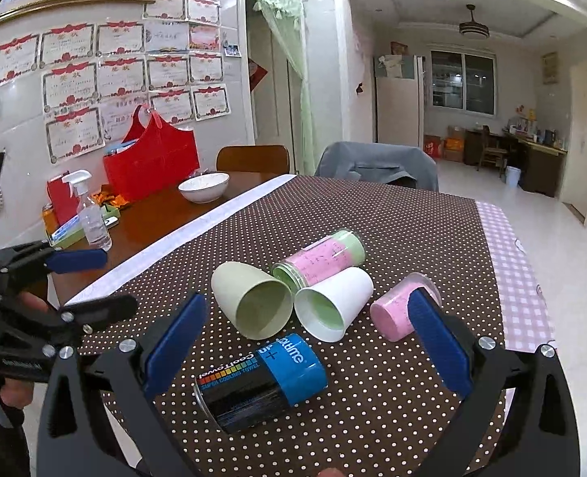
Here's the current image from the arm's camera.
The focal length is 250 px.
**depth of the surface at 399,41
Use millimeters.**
I'd estimate 3251 millimeters.

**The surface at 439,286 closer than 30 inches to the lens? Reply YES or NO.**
YES

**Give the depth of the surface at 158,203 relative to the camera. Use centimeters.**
That's 77.8 centimeters.

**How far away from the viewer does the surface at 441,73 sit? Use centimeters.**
Maybe 330.8 centimeters.

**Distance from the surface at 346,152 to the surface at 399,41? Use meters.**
Best guess: 4.281 meters.

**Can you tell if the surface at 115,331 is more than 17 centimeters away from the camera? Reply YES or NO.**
YES

